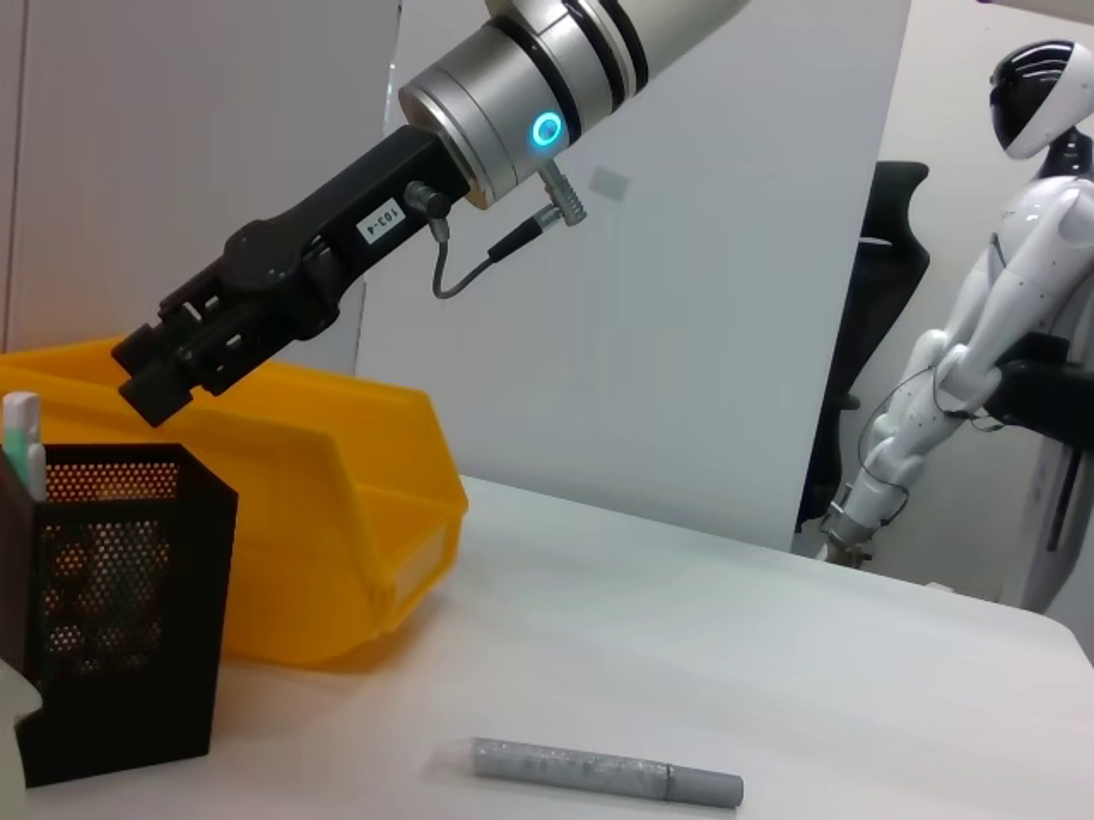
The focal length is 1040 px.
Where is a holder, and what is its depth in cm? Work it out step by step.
Pixel: (111, 600)
Opposite edges: (118, 445), (118, 771)
Apparent size = 771 - 445 = 326 px
Actual size: about 12.9 cm
Distance = focal length * actual size / apparent size = 1040 * 12.9 / 326 = 41.2 cm
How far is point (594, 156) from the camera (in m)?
0.855
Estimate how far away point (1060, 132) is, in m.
1.886
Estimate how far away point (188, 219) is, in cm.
65.6
